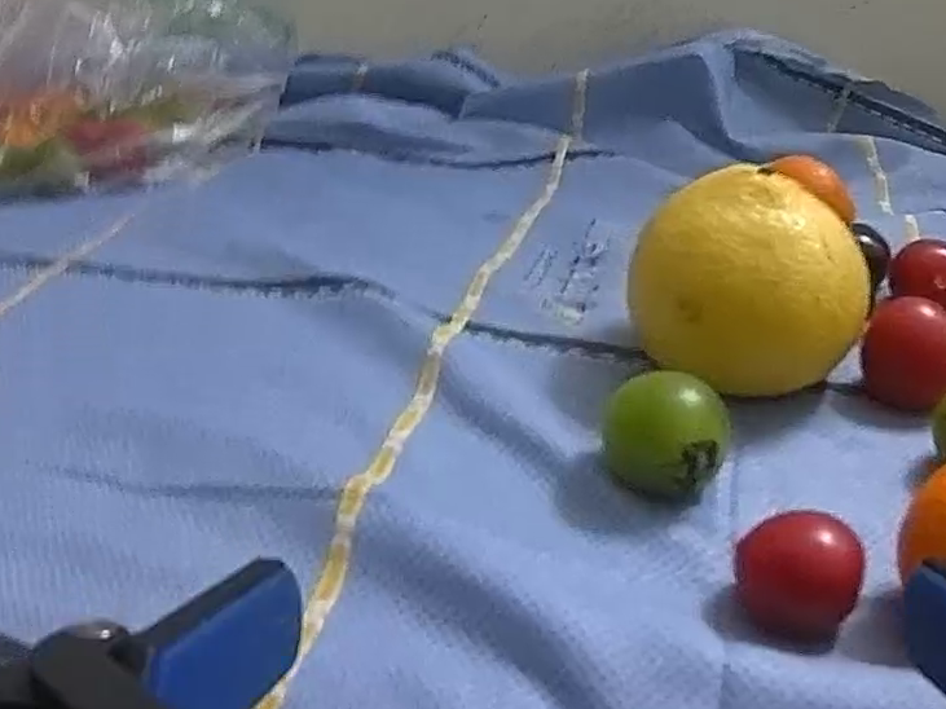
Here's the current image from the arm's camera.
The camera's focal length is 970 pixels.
Moving the green tomato at (667, 434) over to the red tomato at (911, 351) requires a horizontal shift in the frame to the right.
Vertical direction of the large yellow citrus from the green tomato at (667, 434) in the frame: up
To place the large yellow citrus at the red tomato at (911, 351), the robot would have to move it horizontally to the right in the image.
